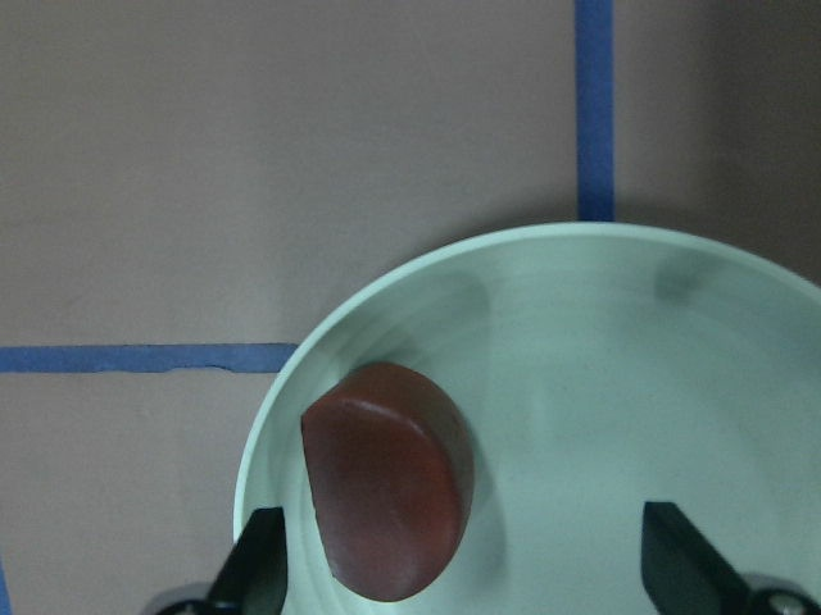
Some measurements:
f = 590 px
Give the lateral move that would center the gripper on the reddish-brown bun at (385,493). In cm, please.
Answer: Left 2.0 centimeters
